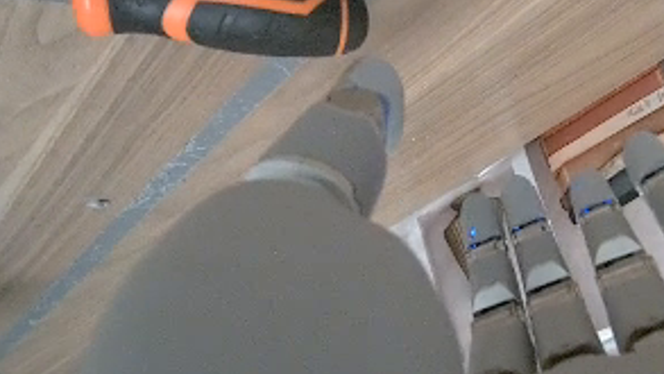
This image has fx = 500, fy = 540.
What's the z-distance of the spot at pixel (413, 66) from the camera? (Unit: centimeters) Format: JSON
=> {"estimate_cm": 34.2}
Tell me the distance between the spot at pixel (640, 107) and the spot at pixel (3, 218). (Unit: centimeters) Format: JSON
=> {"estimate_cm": 48.8}
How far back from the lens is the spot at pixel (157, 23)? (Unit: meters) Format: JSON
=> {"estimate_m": 0.238}
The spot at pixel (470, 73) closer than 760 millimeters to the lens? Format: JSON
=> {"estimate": true}
